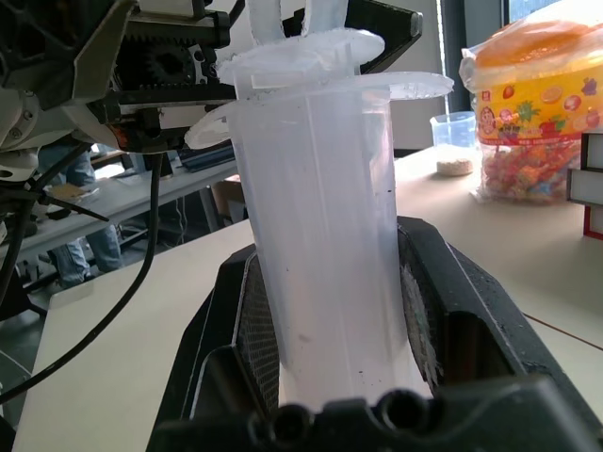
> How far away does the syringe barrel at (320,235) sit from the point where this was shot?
about 3.0 inches
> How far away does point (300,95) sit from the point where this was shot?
about 2.7 inches
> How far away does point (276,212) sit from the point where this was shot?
about 3.0 inches
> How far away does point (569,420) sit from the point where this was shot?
about 2.0 inches
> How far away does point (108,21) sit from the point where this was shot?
about 2.8 inches
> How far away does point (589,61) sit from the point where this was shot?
about 14.5 inches
